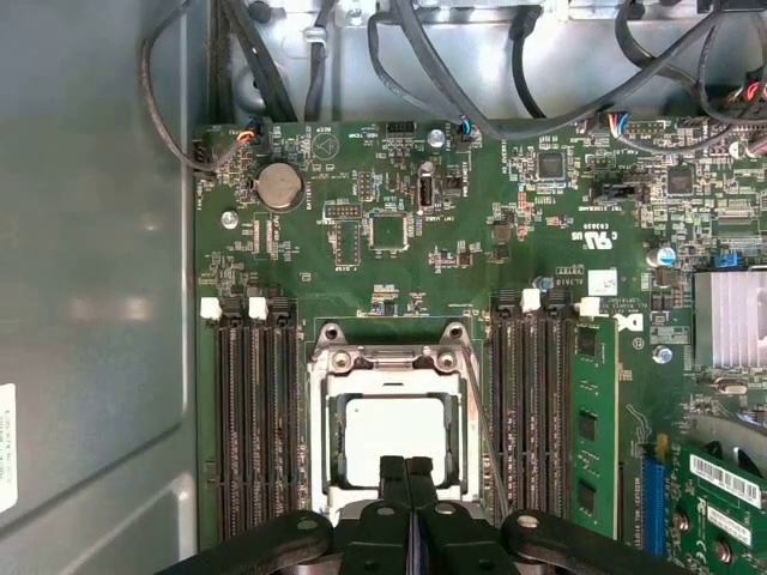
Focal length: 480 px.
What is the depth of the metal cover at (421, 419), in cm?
21.6
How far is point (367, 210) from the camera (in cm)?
21.6
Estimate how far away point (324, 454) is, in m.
0.213
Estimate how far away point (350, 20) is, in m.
0.229
